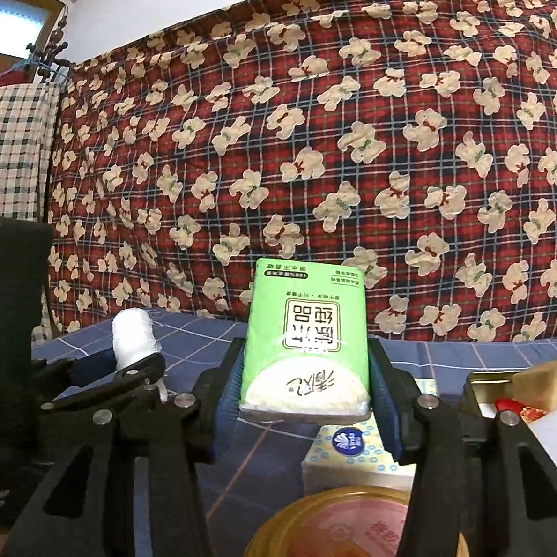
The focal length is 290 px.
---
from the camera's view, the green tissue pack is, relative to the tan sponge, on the left.
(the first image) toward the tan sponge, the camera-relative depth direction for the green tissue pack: farther
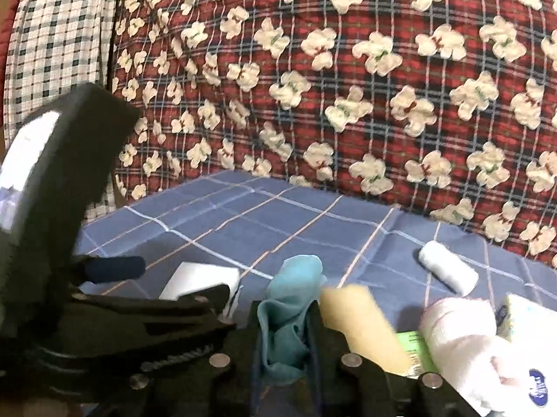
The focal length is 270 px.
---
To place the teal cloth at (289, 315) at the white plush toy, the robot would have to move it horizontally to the right in the image.
